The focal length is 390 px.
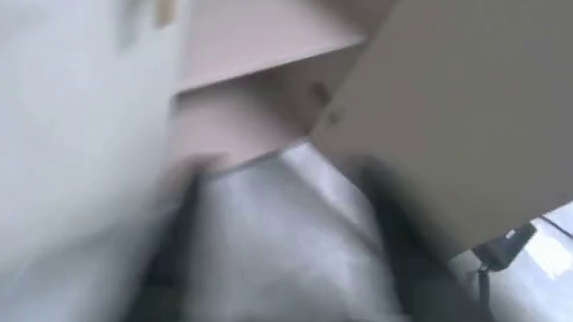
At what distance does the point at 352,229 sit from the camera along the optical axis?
96.5cm

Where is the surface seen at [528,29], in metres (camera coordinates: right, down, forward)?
(0.305, -0.166, 0.527)

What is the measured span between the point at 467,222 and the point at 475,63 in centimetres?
28.1

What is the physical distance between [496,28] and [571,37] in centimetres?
8.6

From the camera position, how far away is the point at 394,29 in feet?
2.179

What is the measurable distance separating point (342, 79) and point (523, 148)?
337mm

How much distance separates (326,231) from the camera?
3.073 ft

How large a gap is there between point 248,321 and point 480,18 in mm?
648

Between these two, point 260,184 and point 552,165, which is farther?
point 260,184

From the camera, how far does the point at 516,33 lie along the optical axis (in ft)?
1.769

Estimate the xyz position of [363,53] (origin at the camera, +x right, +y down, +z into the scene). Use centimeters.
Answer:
(13.7, -19.4, 73.0)

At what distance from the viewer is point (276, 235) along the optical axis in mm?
876

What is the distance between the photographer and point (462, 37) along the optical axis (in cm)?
59.0

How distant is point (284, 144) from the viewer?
90.5cm

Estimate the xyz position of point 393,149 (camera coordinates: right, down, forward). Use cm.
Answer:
(20.1, -2.0, 76.2)

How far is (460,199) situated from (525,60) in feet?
0.838

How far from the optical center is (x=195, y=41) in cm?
53.7

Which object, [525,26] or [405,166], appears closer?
[525,26]

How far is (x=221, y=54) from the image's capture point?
21.48 inches

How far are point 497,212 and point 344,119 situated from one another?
0.327 metres
